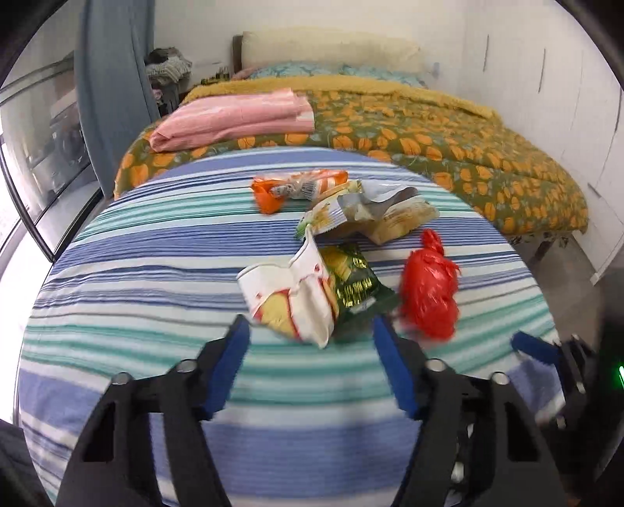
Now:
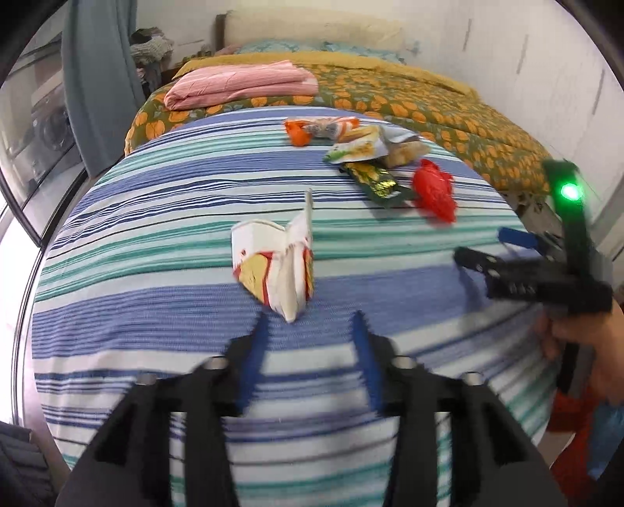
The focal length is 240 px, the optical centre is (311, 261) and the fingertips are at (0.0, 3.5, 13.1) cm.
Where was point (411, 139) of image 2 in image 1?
[404, 196]
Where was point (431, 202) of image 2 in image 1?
[418, 317]
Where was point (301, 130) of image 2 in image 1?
[268, 194]
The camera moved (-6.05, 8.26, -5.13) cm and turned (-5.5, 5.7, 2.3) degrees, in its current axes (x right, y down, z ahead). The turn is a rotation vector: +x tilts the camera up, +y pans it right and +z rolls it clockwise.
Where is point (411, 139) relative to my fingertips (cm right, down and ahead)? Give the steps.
In image 1: (404, 196)
Lens distortion: too large to triangulate
Estimated depth ~ 24.9 cm
Right of the camera ~ 12.3 cm
Down from the camera ~ -15.0 cm
From the fingertips = (right, down, depth) - fingertips = (12.3, -15.0, 24.9) - (0.0, 3.5, 13.1) = (12.3, -18.5, 11.8) cm
Between the fingers? no
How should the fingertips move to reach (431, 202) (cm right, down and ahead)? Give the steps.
In image 1: (418, 317)
Lens distortion: too large to triangulate
Estimated depth ~ 22.2 cm
Right of the camera ~ 12.5 cm
Down from the camera ~ -6.2 cm
From the fingertips = (right, down, depth) - fingertips = (12.5, -6.2, 22.2) - (0.0, 3.5, 13.1) = (12.5, -9.7, 9.1) cm
Between the fingers? no
